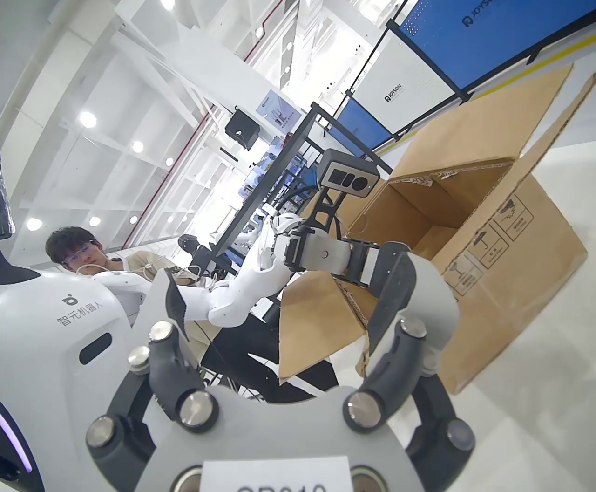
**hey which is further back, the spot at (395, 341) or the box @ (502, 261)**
The box @ (502, 261)

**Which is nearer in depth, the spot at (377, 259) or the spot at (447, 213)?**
The spot at (377, 259)

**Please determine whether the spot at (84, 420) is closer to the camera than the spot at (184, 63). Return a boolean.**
True

